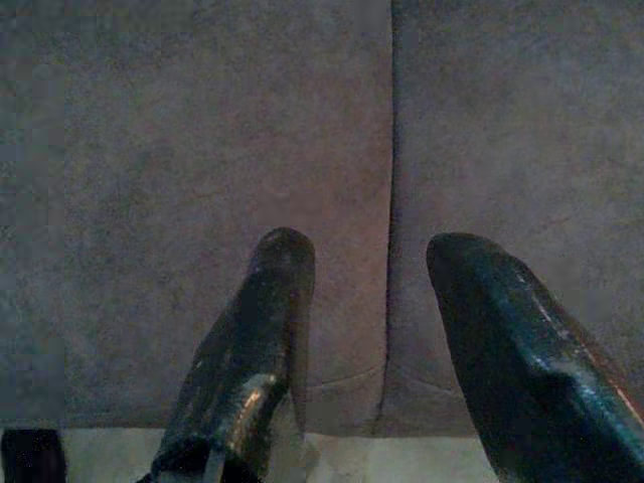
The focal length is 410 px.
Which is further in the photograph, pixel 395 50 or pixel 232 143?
pixel 395 50

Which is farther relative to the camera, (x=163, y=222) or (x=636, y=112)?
(x=636, y=112)

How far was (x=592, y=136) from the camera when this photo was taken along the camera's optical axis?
10.13 inches

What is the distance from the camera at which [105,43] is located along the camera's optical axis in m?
0.242

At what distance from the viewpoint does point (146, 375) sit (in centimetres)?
21.5

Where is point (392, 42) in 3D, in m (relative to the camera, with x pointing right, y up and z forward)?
(0.050, 0.137, 0.286)

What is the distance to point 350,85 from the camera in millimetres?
264

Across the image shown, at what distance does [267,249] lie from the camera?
0.284ft

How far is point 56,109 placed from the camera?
0.226m

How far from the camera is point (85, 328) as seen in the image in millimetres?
210

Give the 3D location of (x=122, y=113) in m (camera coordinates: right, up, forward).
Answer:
(-0.114, 0.071, 0.230)

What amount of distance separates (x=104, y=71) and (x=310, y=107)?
0.402 ft

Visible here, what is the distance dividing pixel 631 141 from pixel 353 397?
23.7cm

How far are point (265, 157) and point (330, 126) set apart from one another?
4.7 centimetres

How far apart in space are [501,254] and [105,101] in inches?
9.23

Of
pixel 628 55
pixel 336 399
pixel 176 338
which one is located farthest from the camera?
pixel 628 55

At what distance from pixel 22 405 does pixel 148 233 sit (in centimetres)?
11.4

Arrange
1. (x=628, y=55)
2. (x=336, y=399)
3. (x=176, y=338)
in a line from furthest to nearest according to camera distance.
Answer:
(x=628, y=55) → (x=336, y=399) → (x=176, y=338)

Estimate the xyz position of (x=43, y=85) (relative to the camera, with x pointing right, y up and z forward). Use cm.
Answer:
(-15.8, 8.6, 22.9)

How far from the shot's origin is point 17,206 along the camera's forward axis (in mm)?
210

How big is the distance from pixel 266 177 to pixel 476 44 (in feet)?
0.602

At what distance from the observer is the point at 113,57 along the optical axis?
9.45 inches

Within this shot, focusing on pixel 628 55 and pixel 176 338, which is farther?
pixel 628 55
